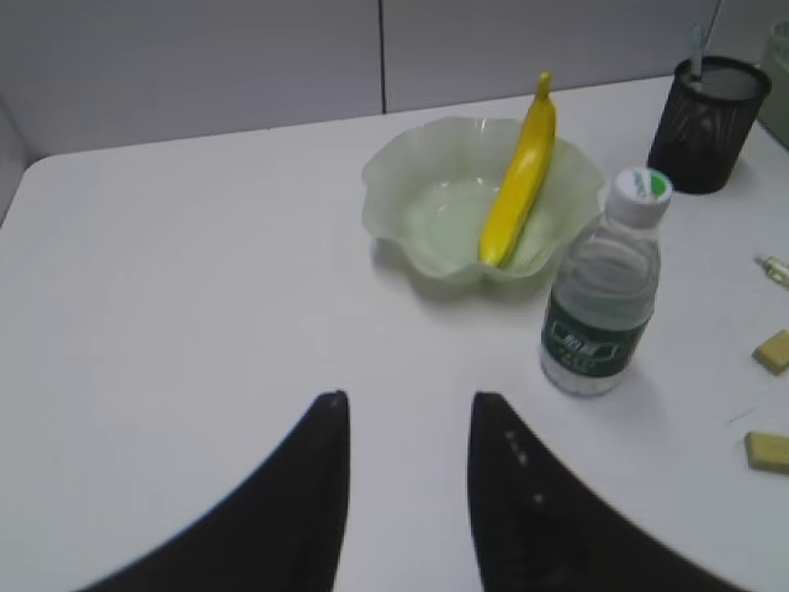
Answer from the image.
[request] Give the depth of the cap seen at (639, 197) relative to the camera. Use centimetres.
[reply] about 33.3 cm
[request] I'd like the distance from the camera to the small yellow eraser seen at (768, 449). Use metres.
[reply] about 0.397 m
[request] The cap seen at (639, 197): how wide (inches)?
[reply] about 1.2 in
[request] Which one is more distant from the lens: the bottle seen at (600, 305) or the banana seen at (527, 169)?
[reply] the banana
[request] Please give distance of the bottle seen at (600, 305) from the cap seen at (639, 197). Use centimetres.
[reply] about 7.4 cm
